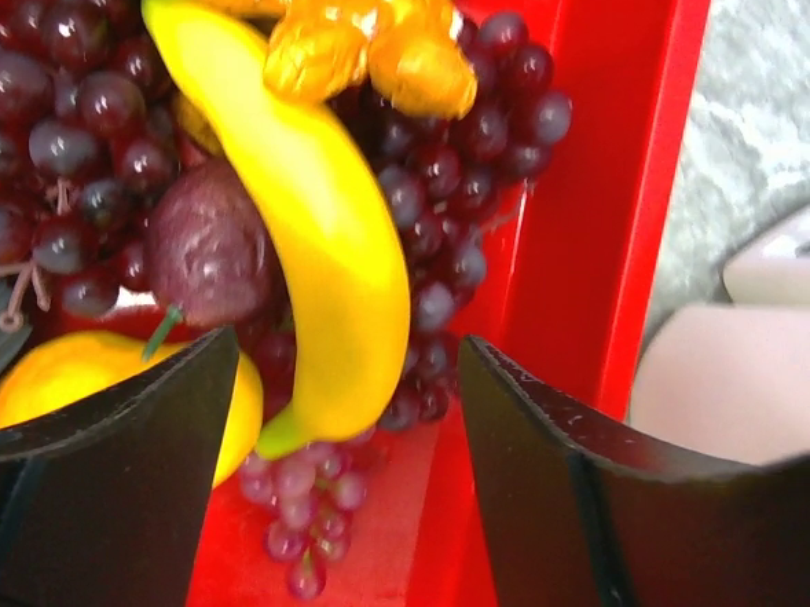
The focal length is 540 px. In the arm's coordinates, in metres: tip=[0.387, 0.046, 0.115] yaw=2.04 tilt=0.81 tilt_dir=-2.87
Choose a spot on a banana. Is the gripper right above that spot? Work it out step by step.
Banana: at (304, 172)
Going straight down, the gripper lands at: (341, 337)
Error right in the picture ≈ -0.011 m
Error up in the picture ≈ 0.047 m
Picture right, in the arm's axes = (cos(yaw), sin(yaw)) = (cos(2.04), sin(2.04)) = (-0.452, 0.892)
Picture up, in the arm's axes = (-sin(yaw), cos(yaw)) = (-0.892, -0.452)
Move = error right * picture right + error up * picture up = -0.011 * (-0.452, 0.892) + 0.047 * (-0.892, -0.452) = (-0.037, -0.031) m
New position = tip + move = (0.387, 0.046) + (-0.037, -0.031) = (0.350, 0.015) m
Distance to move = sqrt((-0.037)^2 + (-0.031)^2) = 0.048 m
Lined up (within 0.02 m)? 0.048 >= 0.02, so no
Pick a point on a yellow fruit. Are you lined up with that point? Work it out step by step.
Yellow fruit: at (72, 366)
Going straight down, the gripper lands at: (341, 337)
Error right in the picture ≈ -0.087 m
Error up in the picture ≈ -0.015 m
Picture right, in the arm's axes = (cos(yaw), sin(yaw)) = (cos(2.04), sin(2.04)) = (-0.452, 0.892)
Picture up, in the arm's axes = (-sin(yaw), cos(yaw)) = (-0.892, -0.452)
Move = error right * picture right + error up * picture up = -0.087 * (-0.452, 0.892) + (-0.015) * (-0.892, -0.452) = (0.053, -0.071) m
New position = tip + move = (0.387, 0.046) + (0.053, -0.071) = (0.440, -0.025) m
Distance to move = sqrt(0.053^2 + (-0.071)^2) = 0.089 m
Lined up (within 0.02 m)? 0.089 >= 0.02, so no
